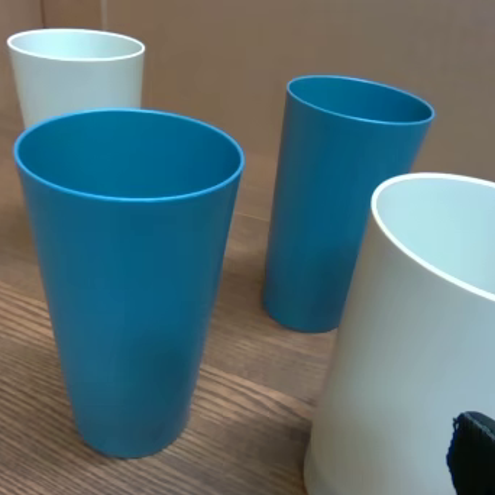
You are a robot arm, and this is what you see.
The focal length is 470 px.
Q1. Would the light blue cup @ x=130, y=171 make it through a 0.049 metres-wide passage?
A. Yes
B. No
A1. B

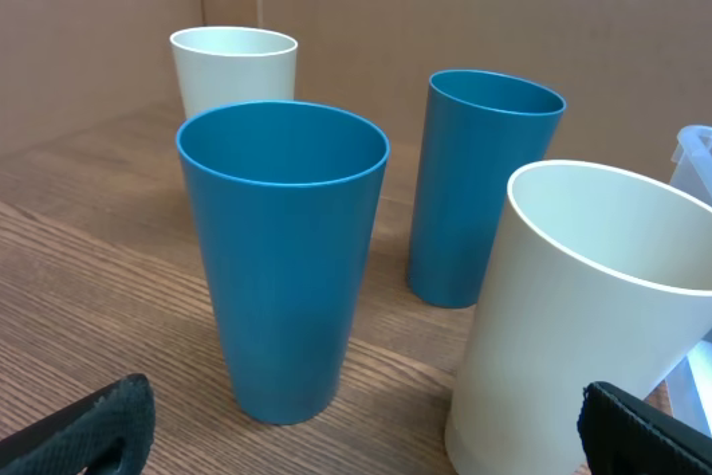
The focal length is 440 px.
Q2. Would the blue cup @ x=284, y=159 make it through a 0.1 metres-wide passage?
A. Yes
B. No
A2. A

